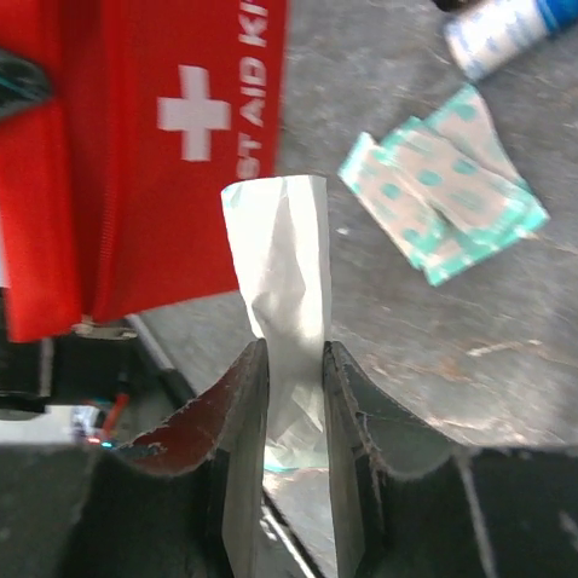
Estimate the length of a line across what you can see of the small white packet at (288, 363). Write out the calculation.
Actual size ≈ 8.5 cm
Endpoints: (272, 177), (297, 467)
Size in the image = √((297 − 272)² + (467 − 177)²) = 291 px
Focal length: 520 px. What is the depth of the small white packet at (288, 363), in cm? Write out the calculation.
Depth = focal length × actual size / size in the image = 520 × 8.5 / 291 = 15.2 cm
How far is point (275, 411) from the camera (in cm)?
15.2
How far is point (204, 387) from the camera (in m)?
0.38
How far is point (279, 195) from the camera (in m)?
0.15
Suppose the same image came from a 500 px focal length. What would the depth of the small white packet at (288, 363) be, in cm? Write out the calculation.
Depth = focal length × actual size / size in the image = 500 × 8.5 / 291 = 14.6 cm
